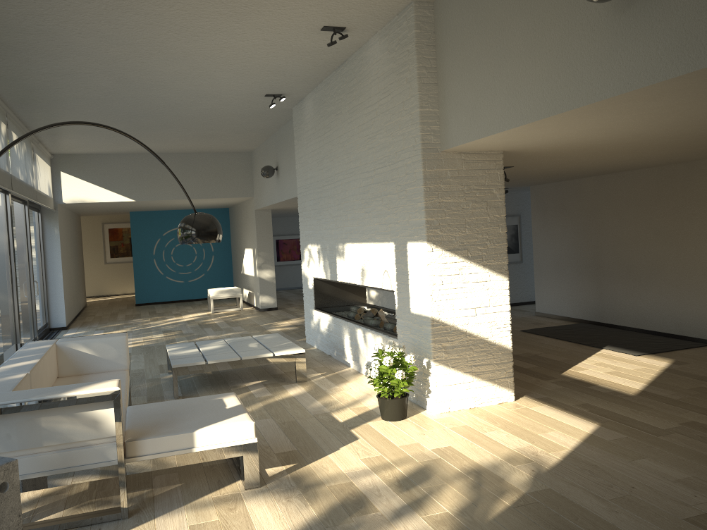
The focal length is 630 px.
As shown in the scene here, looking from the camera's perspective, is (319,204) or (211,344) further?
(319,204)

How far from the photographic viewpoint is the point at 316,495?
11.0ft

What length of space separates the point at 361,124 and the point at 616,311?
432 cm

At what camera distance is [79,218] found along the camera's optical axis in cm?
1487

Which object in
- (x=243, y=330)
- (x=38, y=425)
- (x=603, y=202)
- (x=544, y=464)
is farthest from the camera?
(x=243, y=330)

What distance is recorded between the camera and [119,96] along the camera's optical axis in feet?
22.6

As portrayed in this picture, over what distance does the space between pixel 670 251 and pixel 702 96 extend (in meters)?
4.38

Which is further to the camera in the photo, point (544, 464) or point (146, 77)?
point (146, 77)

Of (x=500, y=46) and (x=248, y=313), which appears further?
(x=248, y=313)

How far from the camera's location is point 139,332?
10.1 metres

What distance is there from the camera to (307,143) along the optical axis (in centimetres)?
748

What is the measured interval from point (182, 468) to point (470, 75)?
312cm

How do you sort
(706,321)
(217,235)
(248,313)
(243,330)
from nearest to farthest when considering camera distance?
(217,235), (706,321), (243,330), (248,313)

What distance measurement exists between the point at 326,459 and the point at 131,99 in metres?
5.02

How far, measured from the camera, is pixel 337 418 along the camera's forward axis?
4.70m

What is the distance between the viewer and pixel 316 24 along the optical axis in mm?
4921

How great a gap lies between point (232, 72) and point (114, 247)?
13107mm

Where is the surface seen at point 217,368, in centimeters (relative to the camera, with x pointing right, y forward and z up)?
(-124, 568, -94)

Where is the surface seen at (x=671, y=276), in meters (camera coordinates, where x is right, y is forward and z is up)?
(3.56, 7.03, -0.13)

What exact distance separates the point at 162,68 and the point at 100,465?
13.1 feet

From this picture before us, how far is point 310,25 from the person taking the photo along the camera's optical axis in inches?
195

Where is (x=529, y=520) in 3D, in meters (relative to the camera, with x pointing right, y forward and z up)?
(0.82, 2.92, -1.19)

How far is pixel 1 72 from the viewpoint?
5750 mm
